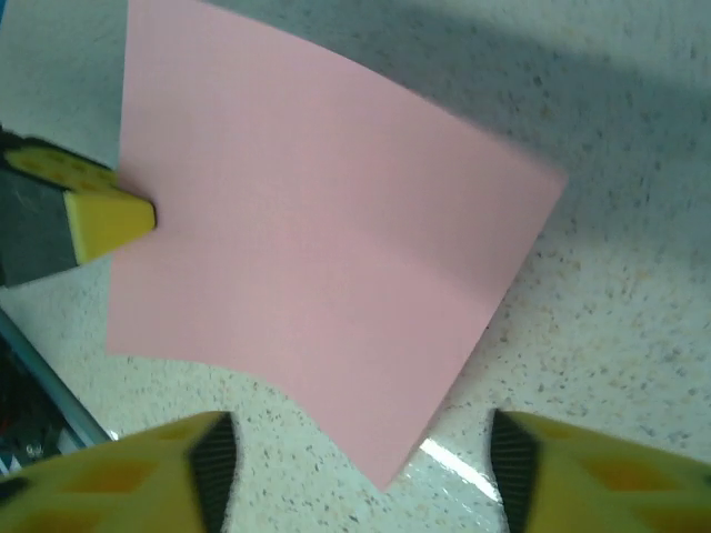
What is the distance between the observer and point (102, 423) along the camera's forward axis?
0.363 metres

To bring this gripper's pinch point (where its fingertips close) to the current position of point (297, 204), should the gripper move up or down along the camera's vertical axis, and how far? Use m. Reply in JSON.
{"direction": "up", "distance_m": 0.065}

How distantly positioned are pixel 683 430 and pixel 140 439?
192 millimetres

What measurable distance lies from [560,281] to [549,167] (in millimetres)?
52

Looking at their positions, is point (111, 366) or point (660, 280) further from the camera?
point (111, 366)

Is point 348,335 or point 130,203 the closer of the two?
point 130,203

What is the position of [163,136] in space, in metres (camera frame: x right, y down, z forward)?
(-0.089, -0.062, 0.199)

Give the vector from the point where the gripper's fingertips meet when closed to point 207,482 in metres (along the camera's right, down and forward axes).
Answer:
(-0.029, 0.004, -0.014)

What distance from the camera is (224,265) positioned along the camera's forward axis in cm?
22.5

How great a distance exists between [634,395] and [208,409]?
254 mm

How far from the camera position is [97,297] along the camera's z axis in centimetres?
37.5

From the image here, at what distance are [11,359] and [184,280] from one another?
1.115ft

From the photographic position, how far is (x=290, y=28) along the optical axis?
278 millimetres

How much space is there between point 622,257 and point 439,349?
0.089 metres

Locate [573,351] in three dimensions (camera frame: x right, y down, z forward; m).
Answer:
(0.094, 0.035, 0.188)

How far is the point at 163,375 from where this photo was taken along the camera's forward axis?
0.325m

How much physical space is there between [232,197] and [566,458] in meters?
0.179

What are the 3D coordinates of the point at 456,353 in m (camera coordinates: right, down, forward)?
(0.047, 0.040, 0.208)

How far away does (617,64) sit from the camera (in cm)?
18.4

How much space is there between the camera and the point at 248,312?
0.781 feet

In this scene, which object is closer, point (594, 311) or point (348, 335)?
point (594, 311)

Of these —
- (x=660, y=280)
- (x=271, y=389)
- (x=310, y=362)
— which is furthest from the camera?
(x=271, y=389)

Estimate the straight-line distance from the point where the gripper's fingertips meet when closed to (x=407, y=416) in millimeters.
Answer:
139

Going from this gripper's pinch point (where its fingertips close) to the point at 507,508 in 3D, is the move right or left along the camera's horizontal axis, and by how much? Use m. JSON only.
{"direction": "right", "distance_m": 0.028}

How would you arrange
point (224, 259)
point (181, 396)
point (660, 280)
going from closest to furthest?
point (660, 280), point (224, 259), point (181, 396)

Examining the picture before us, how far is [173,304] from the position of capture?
237 mm

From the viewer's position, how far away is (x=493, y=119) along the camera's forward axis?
0.210m
